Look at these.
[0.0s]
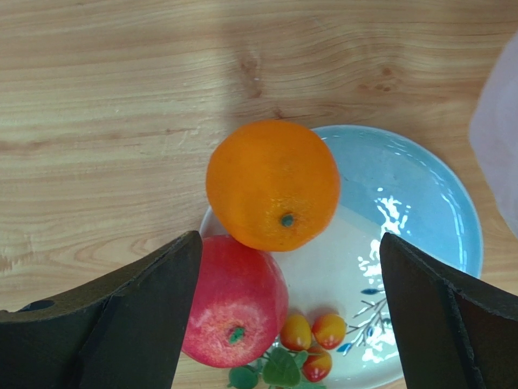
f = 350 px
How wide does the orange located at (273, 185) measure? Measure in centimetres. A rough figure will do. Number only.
7

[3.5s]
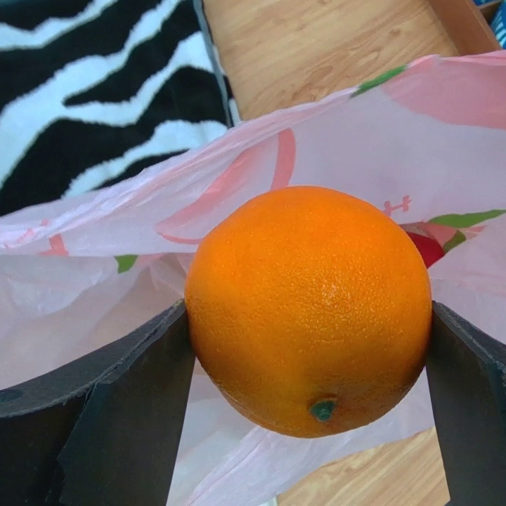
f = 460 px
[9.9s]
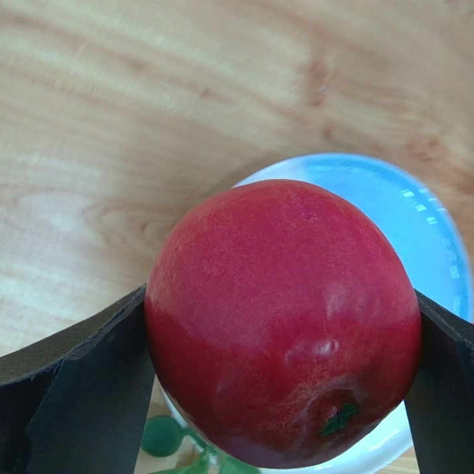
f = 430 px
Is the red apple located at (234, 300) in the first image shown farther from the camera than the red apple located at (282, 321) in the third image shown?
Yes

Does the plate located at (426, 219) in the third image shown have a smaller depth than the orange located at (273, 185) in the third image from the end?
No

